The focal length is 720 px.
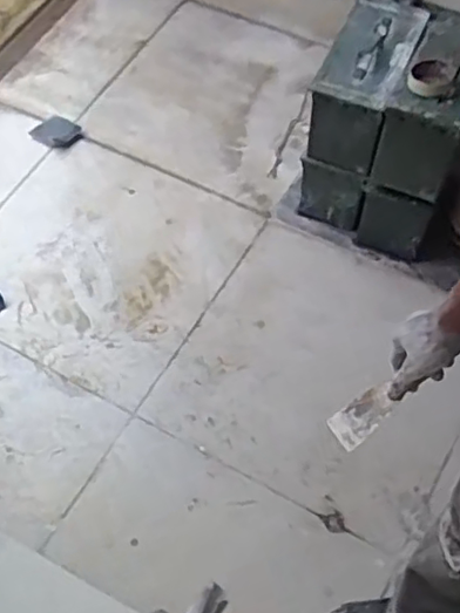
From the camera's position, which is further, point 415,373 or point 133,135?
point 133,135

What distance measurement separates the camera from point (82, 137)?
2.001m

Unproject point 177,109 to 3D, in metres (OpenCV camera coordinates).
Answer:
(-0.149, -0.543, 2.071)

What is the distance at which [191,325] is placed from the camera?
1656mm

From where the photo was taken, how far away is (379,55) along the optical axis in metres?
1.568

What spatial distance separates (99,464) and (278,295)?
57.8cm

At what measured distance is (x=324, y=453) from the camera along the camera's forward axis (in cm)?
148.0

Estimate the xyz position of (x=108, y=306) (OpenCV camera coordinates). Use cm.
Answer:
(-28.8, 0.4, 169.1)

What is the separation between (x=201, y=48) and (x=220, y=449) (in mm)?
1312

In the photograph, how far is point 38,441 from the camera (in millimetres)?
1502

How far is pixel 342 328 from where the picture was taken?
1645 mm

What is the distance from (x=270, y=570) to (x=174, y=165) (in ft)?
3.563

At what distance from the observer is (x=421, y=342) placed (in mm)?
732

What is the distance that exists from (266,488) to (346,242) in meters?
0.675

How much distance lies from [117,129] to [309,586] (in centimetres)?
131.7

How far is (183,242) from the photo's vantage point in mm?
1784

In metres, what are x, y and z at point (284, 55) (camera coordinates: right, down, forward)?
(0.158, -0.732, 2.220)

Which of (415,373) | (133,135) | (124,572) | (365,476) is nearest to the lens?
(415,373)

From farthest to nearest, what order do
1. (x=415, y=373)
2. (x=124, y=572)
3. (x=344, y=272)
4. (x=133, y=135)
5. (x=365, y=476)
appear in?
(x=133, y=135)
(x=344, y=272)
(x=365, y=476)
(x=124, y=572)
(x=415, y=373)

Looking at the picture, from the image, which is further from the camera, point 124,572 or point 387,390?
point 124,572

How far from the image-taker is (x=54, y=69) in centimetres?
217.8

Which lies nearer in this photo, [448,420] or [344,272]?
[448,420]

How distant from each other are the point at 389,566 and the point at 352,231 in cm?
82.9
